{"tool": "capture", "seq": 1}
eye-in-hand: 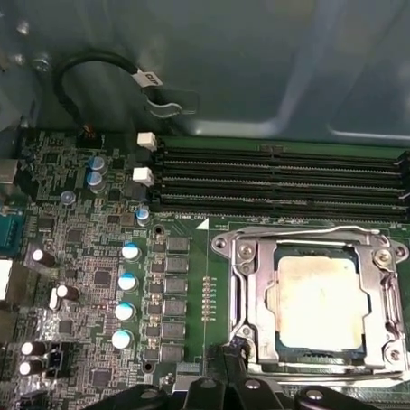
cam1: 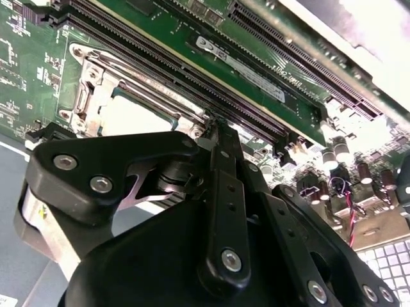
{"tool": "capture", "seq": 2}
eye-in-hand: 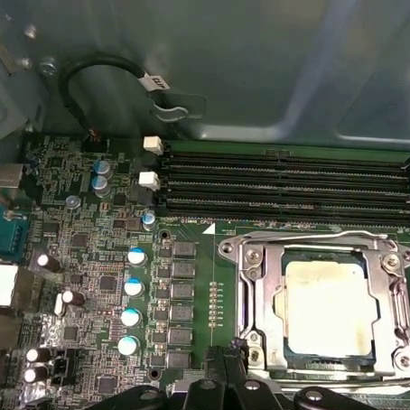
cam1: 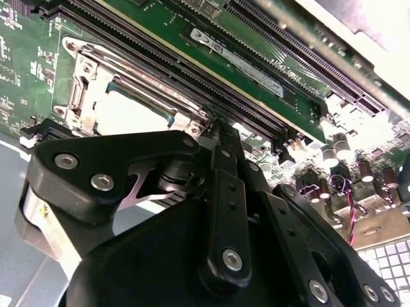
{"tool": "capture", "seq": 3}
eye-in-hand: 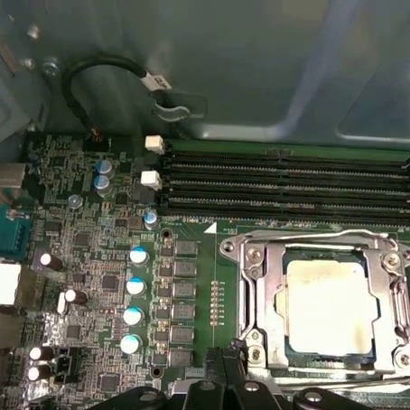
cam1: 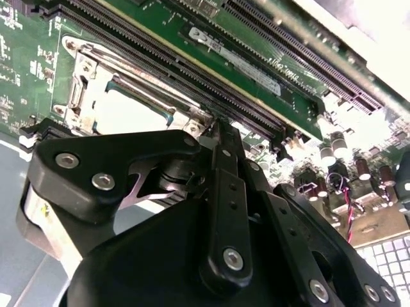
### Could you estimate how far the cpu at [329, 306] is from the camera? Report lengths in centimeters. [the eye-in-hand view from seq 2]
approx. 16.9 cm

